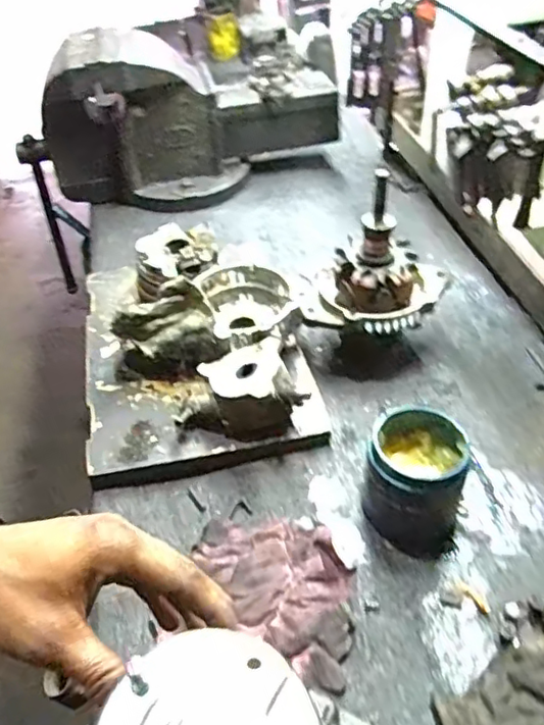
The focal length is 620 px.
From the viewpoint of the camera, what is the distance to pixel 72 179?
3.708ft

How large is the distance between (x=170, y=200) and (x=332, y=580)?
2.501ft

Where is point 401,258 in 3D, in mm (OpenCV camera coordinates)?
(152, -125, 753)

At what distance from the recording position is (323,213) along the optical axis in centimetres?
109.1

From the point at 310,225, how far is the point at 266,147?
210 millimetres

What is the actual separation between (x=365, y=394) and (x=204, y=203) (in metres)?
0.53

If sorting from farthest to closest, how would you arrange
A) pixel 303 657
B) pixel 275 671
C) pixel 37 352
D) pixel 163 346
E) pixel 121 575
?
pixel 37 352 → pixel 163 346 → pixel 303 657 → pixel 121 575 → pixel 275 671

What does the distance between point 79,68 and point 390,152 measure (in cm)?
60.3

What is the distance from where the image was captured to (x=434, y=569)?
61.6cm

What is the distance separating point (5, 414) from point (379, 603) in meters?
1.83

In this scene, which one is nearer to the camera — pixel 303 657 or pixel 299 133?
pixel 303 657

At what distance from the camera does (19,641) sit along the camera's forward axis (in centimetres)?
30.9

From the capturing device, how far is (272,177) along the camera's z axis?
1.18 meters

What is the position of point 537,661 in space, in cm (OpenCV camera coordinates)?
(21.1, 23.9, 53.7)

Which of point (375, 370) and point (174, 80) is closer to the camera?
point (375, 370)

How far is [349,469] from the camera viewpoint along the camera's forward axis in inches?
27.77

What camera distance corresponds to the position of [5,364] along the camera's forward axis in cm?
210.1

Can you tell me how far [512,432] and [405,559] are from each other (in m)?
0.21

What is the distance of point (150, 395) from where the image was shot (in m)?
0.76

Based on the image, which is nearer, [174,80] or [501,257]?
[501,257]

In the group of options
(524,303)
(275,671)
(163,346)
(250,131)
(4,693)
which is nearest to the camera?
(275,671)

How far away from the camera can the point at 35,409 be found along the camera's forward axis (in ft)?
6.97

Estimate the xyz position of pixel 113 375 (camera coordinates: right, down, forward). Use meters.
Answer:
(-0.207, 0.016, 0.794)
